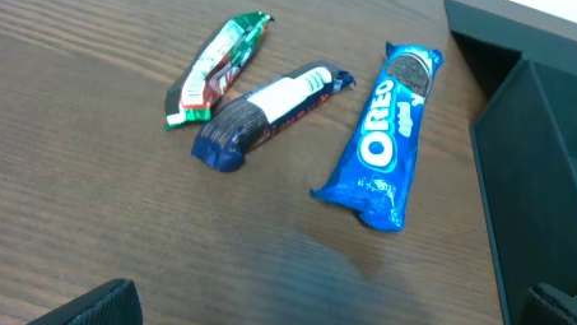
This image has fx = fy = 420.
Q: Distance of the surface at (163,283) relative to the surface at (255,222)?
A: 61mm
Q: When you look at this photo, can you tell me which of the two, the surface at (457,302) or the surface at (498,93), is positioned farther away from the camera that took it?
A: the surface at (498,93)
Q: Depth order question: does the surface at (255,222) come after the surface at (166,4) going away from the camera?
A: no
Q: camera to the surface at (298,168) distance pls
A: 285mm
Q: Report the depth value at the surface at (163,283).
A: 220mm
